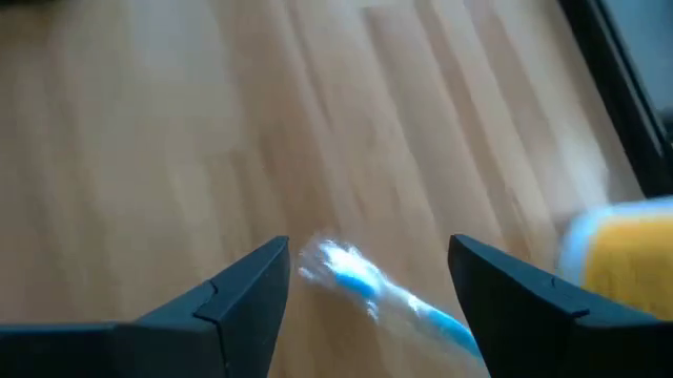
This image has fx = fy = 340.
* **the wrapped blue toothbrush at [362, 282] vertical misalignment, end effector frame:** Down 2.2 inches.
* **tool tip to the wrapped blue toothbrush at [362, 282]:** 3.2 inches.
